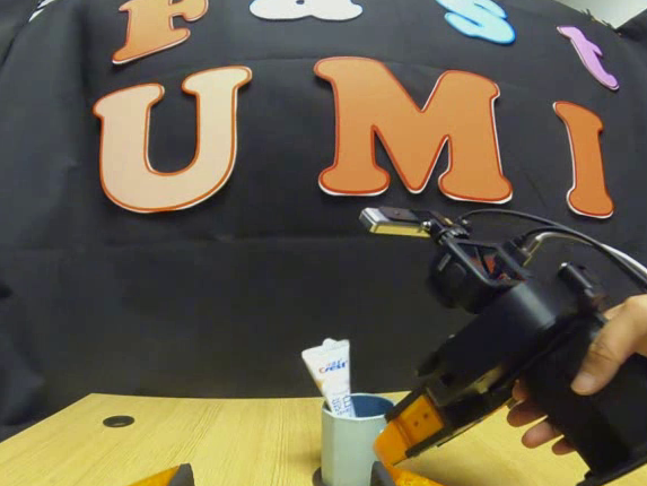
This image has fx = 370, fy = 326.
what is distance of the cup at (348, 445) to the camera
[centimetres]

32.6 cm

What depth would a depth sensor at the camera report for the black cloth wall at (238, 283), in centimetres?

63.3 cm

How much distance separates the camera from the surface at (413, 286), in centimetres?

65.8 cm

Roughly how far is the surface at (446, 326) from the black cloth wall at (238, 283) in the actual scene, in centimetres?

40.6 cm

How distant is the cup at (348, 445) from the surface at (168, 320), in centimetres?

44.4 cm

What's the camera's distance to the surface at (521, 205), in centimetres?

66.9 cm

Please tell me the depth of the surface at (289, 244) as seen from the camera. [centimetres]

64.3 cm

